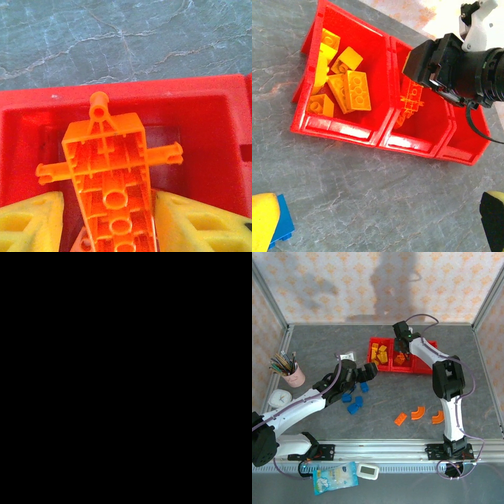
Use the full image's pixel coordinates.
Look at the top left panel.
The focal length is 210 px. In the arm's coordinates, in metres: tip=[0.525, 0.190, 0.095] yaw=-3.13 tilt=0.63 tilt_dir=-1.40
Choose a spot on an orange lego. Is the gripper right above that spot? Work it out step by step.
Orange lego: at (106, 157)
Spot straight below the gripper: (109, 201)
Gap right in the image ≈ 0.000 m
Gap up in the image ≈ 0.020 m
Image right, in the arm's axes = (cos(yaw), sin(yaw)) = (cos(-3.13), sin(-3.13)) = (-1.000, -0.012)
Image up, in the arm's axes = (-sin(yaw), cos(yaw)) = (0.012, -1.000)
Move = gap right · image right + gap up · image up = 0.000 · (-1.000, -0.012) + 0.020 · (0.012, -1.000) = (0.000, -0.020) m
Target = tip + move = (0.525, 0.190) + (0.000, -0.020) = (0.525, 0.170) m
Distance to move = √(0.000² + (-0.020)²) = 0.02000 m
Lined up (within 0.02 m)? 0.02000 ≥ 0.02, so no
